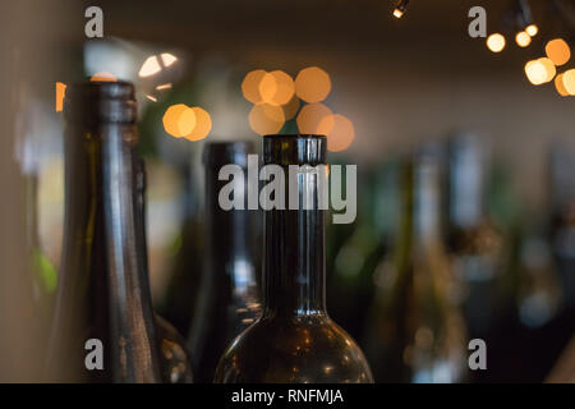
closer one (the empty wine bottle at (101,248), the blurred bottle in background at (224,262)) - the empty wine bottle
the bottle mouth at (101,102) size along longest axis - 3.0cm
